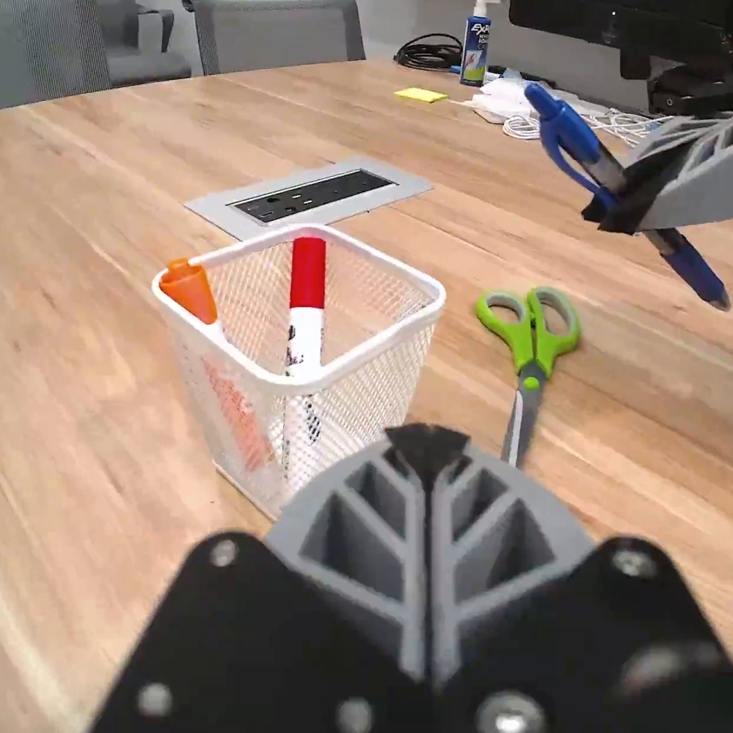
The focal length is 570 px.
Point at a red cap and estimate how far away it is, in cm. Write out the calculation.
Position in the image: (305, 247)
Opposite edges: (306, 306), (310, 237)
Size in the image = sqrt((310 - 306)^2 + (306 - 237)^2) = 69 px
True size ≈ 3.4 cm
Depth = focal length * true size / size in the image = 570 * 3.4 / 69 = 28.1 cm
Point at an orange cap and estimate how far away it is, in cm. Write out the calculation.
Position in the image: (185, 284)
Opposite edges: (167, 268), (216, 307)
Size in the image = sqrt((216 - 167)^2 + (307 - 268)^2) = 63 px
True size ≈ 2.5 cm
Depth = focal length * true size / size in the image = 570 * 2.5 / 63 = 22.6 cm
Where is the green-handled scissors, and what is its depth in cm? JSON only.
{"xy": [535, 345], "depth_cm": 39.9}
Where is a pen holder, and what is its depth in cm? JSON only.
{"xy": [273, 430], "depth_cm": 21.1}
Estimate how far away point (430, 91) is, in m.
1.122
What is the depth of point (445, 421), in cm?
33.7
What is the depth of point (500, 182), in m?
0.706
